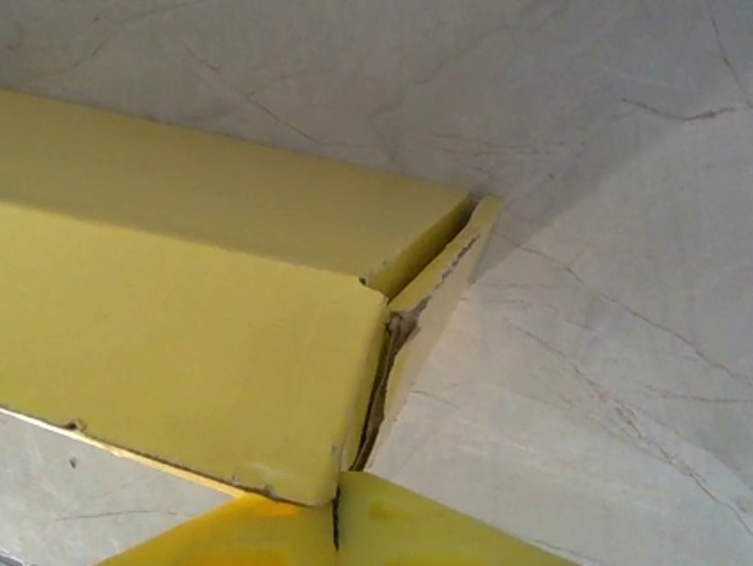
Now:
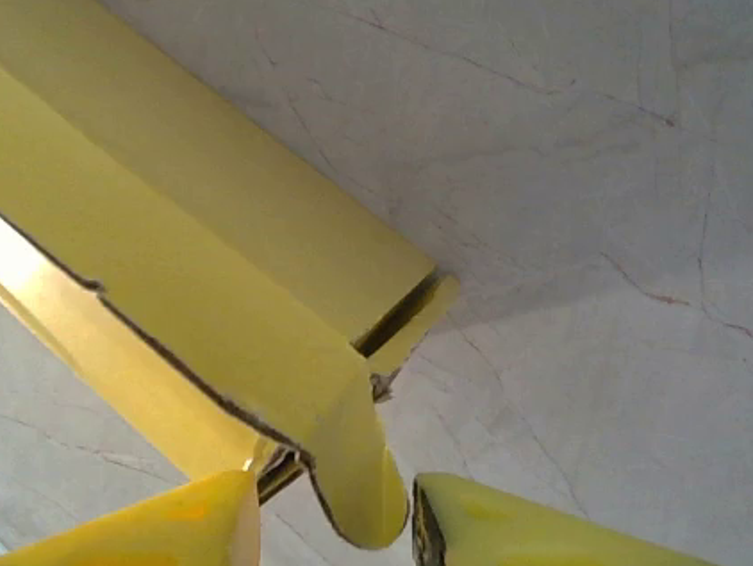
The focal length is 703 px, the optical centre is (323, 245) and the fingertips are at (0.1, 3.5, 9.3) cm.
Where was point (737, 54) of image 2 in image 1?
out of view
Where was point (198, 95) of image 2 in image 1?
[157, 132]
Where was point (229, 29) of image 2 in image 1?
[160, 57]
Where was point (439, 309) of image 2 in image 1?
[478, 228]
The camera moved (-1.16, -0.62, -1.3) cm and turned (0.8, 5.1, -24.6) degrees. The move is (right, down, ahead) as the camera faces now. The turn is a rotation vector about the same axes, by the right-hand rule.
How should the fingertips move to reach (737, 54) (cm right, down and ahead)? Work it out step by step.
In image 1: out of view, so can't triangulate
Estimated depth ≈ 20.6 cm
Right of the camera ≈ 12.3 cm
Down from the camera ≈ -5.7 cm
From the fingertips = (right, down, depth) - fingertips = (12.3, -5.7, 20.6) - (0.1, 3.5, 9.3) = (12.2, -9.2, 11.3) cm
Between the fingers? no
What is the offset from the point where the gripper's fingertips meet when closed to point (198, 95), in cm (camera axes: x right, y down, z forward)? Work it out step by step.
In image 1: (157, 132)
Lens distortion: small
With the camera's turn undone = (157, 132) rotated by (-0.8, -5.1, 24.6) degrees = (154, 66)
Disparity in x = 154 - 198 = -44 px
Pixels from centre = 154 - 323 = -169 px
Depth = (focal length · move right - pixels from centre · move ahead) / disparity = (703 · (-1.16) - (-169) · (-1.3)) / (-44) = (-815.48 - 219.7) / (-44) = -1035.18 / (-44) = 23.5 cm
Right of the camera = (x - centre x) · depth / focal length = (198 - 323) · 23.5 / 703 = -4.2 cm
Down from the camera = (y - centre y) · depth / focal length = (95 - 245) · 23.5 / 703 = -5.0 cm
From the fingertips = (right, down, depth) - fingertips = (-4.2, -5.0, 23.5) - (0.1, 3.5, 9.3) = (-4.3, -8.5, 14.2) cm
Between the fingers? no
